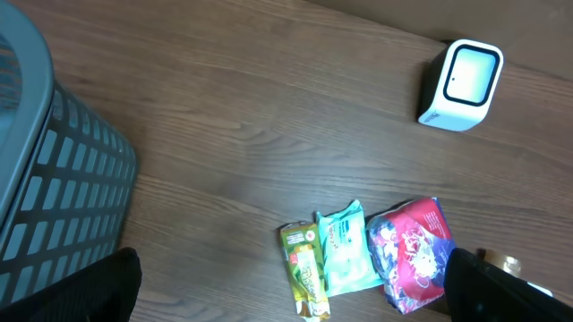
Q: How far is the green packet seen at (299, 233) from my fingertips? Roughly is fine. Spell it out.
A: three hundred thirty-four millimetres
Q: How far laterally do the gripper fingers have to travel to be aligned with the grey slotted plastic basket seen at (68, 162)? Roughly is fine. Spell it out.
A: one hundred ninety millimetres left
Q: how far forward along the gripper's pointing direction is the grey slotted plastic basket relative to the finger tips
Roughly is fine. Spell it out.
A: one hundred fifty-three millimetres
